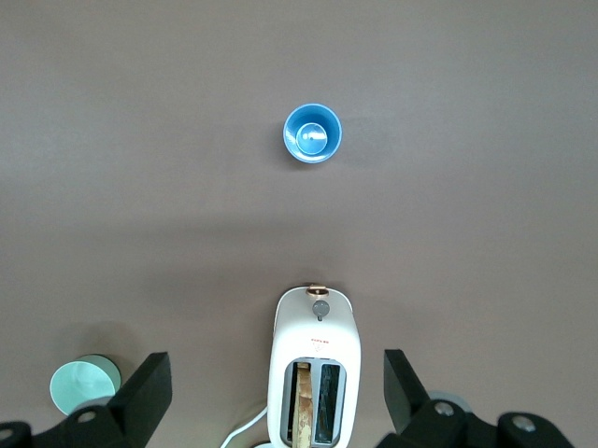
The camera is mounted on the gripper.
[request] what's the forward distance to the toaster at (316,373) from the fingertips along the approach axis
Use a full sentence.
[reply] The fingertips would come level with the toaster at (316,373) after a forward move of 33.4 centimeters.
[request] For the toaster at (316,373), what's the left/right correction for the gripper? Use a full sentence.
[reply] The lateral shift required before the jaws line up with the toaster at (316,373) is 3.5 centimeters to the right.
